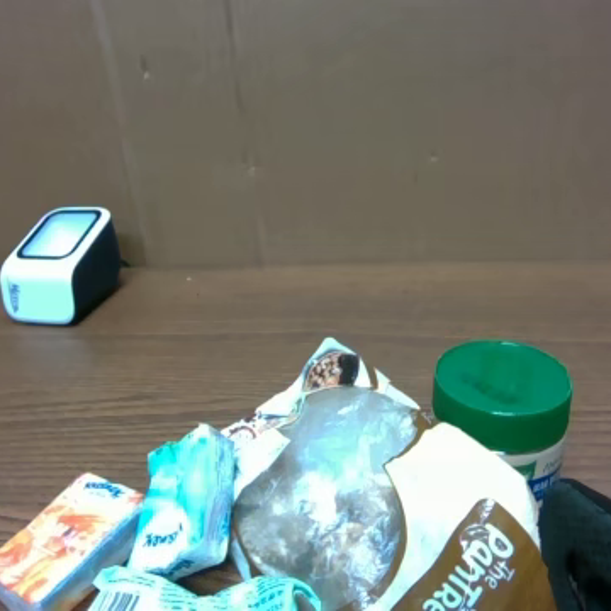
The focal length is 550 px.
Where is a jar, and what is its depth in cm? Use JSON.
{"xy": [503, 384], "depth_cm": 27.3}
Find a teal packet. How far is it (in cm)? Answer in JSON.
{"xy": [182, 537], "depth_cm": 27.1}
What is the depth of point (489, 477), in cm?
24.5
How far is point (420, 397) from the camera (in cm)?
40.2
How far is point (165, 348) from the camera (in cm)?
50.5
